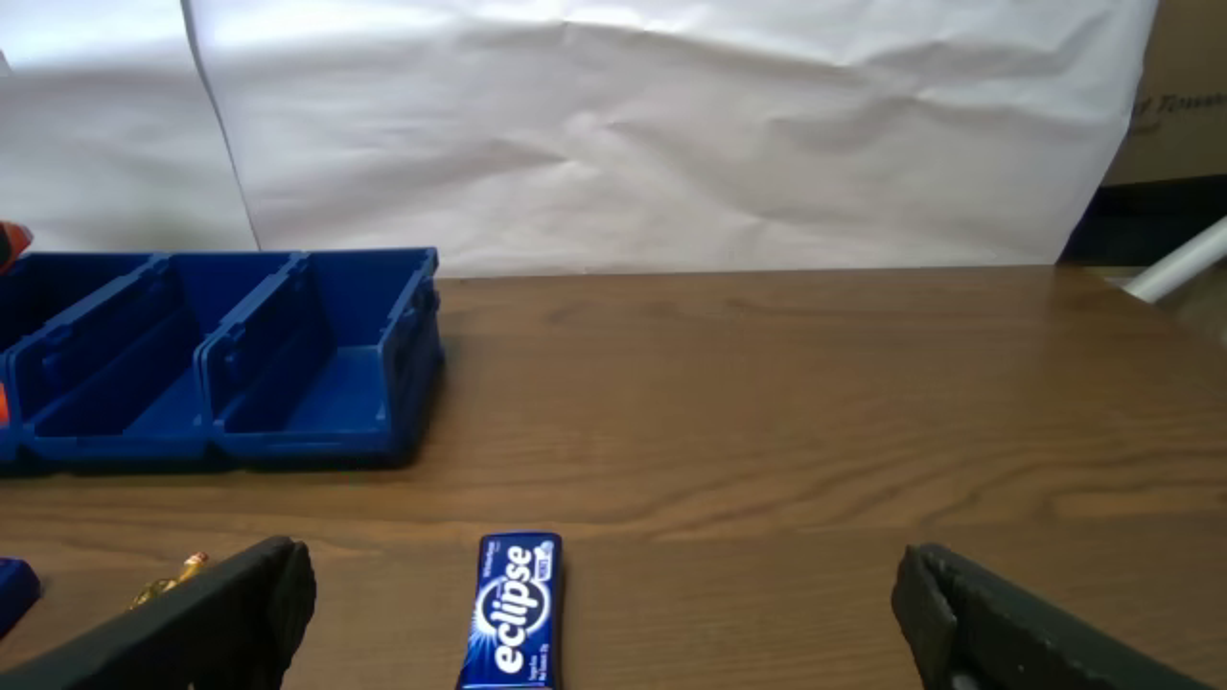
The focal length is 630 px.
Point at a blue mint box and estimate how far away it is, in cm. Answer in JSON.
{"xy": [518, 604], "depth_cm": 26.3}
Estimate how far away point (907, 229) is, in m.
0.62
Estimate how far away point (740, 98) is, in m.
0.53
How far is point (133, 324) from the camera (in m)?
0.41
